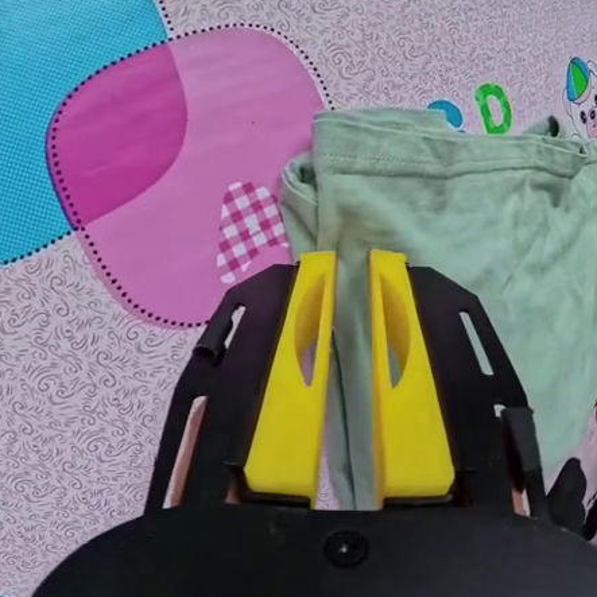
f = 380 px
**Give me the depth of the surface at column 431, row 55.**
~8.5in

**how about the surface at column 80, row 105, is it farther than 3in from the camera
Answer yes or no.**
yes

**camera to the surface at column 132, row 440 distance pls**
~7.6in

**hey which is further back, the surface at column 394, row 42 or the surface at column 24, row 112**
the surface at column 394, row 42

**In this photo, does the surface at column 249, row 218 lie less than 20in from the point the shot was taken from? Answer yes or no.**
yes

**How far does the camera sit from the surface at column 596, row 427?**
~19.0in

